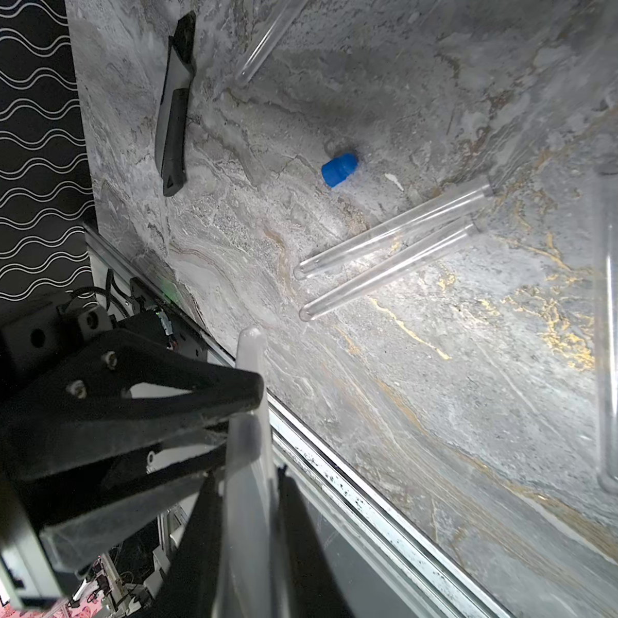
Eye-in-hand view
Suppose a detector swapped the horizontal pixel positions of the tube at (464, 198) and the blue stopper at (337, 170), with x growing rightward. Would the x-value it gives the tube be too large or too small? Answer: Too small.
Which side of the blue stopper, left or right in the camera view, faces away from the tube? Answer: Left.
